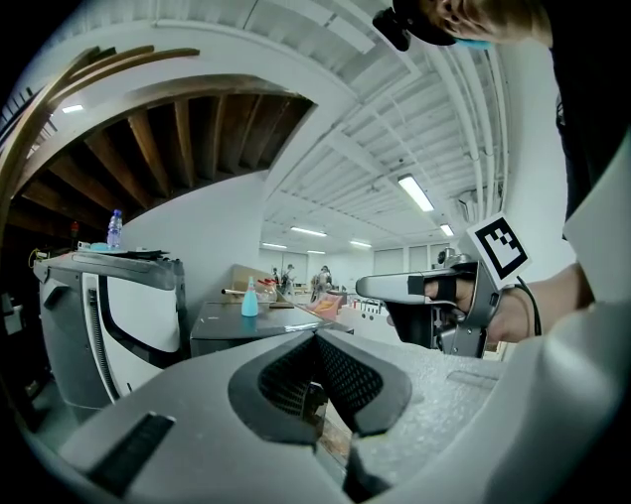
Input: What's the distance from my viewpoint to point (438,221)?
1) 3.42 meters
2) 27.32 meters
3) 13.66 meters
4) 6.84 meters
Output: 1
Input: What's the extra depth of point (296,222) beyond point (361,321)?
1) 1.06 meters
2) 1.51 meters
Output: 2
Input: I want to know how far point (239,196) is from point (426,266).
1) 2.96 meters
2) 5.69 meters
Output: 2
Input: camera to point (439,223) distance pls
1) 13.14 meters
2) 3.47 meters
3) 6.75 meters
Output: 2
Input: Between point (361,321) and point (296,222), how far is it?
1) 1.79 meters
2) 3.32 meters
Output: 2
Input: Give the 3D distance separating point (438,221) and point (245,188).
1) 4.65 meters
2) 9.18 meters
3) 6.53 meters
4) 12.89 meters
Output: 1
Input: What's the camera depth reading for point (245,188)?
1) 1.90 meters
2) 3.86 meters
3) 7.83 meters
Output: 1
